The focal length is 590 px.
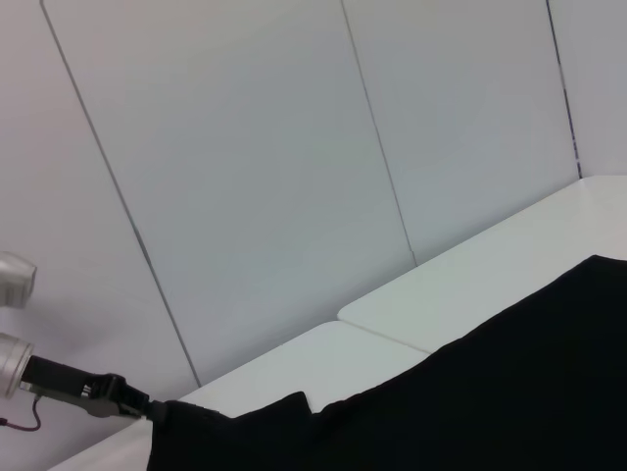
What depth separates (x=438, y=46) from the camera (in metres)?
0.94

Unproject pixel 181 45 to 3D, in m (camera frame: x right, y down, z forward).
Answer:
(-0.175, -0.243, 0.761)

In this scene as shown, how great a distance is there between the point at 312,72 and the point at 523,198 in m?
0.47

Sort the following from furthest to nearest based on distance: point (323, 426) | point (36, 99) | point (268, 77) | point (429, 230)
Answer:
point (429, 230) > point (268, 77) > point (36, 99) > point (323, 426)

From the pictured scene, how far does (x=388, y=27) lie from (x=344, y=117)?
15.1 centimetres

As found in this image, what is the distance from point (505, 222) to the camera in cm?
102.1

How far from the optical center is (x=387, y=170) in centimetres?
93.1

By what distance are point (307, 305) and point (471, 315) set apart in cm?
26.3

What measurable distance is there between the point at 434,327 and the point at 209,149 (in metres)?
0.37

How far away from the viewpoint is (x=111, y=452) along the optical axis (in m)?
0.71

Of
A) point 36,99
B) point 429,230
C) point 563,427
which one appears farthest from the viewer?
point 429,230

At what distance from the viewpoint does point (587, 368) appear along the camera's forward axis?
1.810ft

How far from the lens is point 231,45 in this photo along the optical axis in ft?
2.59

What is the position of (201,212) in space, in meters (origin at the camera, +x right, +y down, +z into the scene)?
(-0.159, -0.033, 0.801)

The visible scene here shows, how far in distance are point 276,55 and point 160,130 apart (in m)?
0.19

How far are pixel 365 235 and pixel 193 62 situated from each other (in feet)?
1.18

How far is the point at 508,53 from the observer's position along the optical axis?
3.298 feet

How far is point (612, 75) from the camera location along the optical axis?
0.99m

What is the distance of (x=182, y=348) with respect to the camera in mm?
813

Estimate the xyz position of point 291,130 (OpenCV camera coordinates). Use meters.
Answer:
(-0.040, -0.151, 0.846)

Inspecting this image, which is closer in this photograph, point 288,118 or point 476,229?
point 288,118

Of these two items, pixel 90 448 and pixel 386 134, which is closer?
pixel 90 448

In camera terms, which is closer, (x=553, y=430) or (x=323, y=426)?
(x=553, y=430)
